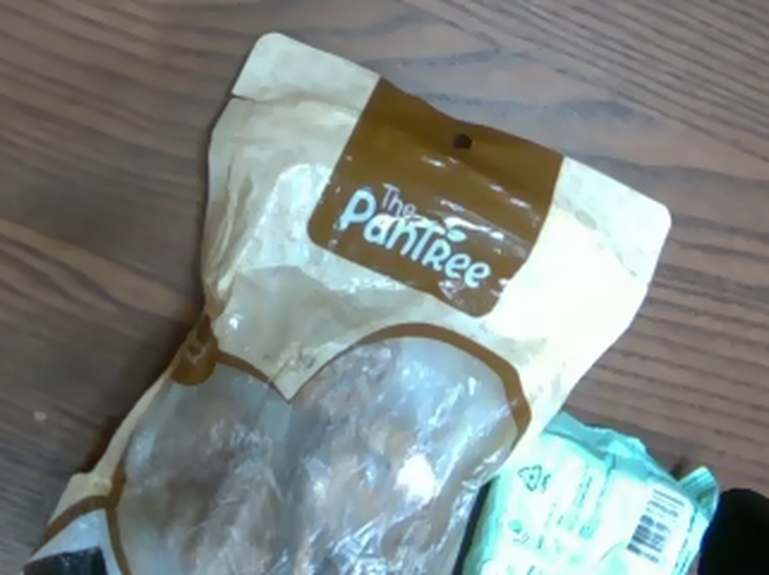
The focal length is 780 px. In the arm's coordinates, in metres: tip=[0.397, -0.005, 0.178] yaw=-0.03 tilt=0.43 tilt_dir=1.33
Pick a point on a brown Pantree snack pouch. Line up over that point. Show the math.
Brown Pantree snack pouch: pixel (432, 259)
Spot straight below the gripper: (266, 342)
Error right in the image ≈ 0.053 m
Error up in the image ≈ 0.025 m
Image right, in the arm's axes = (cos(yaw), sin(yaw)) = (cos(-0.03), sin(-0.03)) = (1.000, -0.030)
Image up, in the arm's axes = (-sin(yaw), cos(yaw)) = (0.030, 1.000)
Move = error right × image right + error up × image up = 0.053 × (1.000, -0.030) + 0.025 × (0.030, 1.000) = (0.054, 0.023) m
Target = tip + move = (0.397, -0.005) + (0.054, 0.023) = (0.451, 0.018) m
Distance to move = √(0.054² + 0.023²) = 0.059 m
Lined up already (within 0.02 m)? 0.059 ≥ 0.02, so no
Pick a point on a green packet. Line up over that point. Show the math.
Green packet: pixel (590, 528)
Spot straight below the gripper: (266, 342)
Error right in the image ≈ 0.113 m
Error up in the image ≈ -0.069 m
Image right, in the arm's axes = (cos(yaw), sin(yaw)) = (cos(-0.03), sin(-0.03)) = (1.000, -0.030)
Image up, in the arm's axes = (-sin(yaw), cos(yaw)) = (0.030, 1.000)
Move = error right × image right + error up × image up = 0.113 × (1.000, -0.030) + (-0.069) × (0.030, 1.000) = (0.111, -0.072) m
Target = tip + move = (0.397, -0.005) + (0.111, -0.072) = (0.508, -0.077) m
Distance to move = √(0.111² + (-0.072)²) = 0.132 m
Lined up already (within 0.02 m)? 0.132 ≥ 0.02, so no
